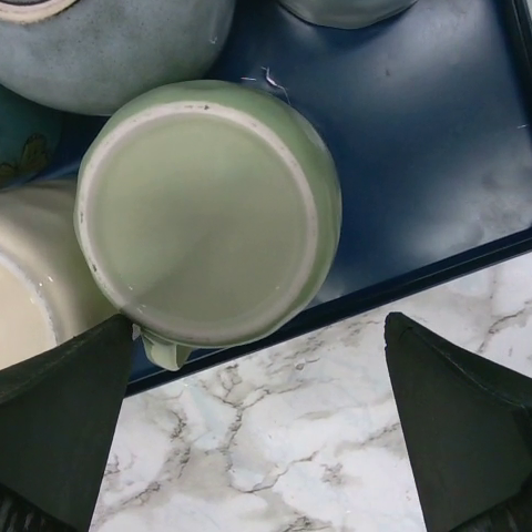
Operator: Please say which is closer to the gripper's fingertips: the green mug near (207, 221) or the cream mug near (8, 290).
[1] the cream mug
[2] the green mug
Robot: [2] the green mug
Operator: To reach the green mug near (207, 221), does the dark blue tray near (429, 104) need to go left or right, judging by the image?
[1] right
[2] left
Robot: [2] left
Operator: In image coordinates, must the dark blue tray near (429, 104) move up or down to reach the green mug near (207, 221)?
[1] down
[2] up
Robot: [1] down
Operator: Would moving the gripper ahead by 6 cm carry its fingertips past the dark blue tray near (429, 104)?
[1] No
[2] Yes
Robot: [1] No
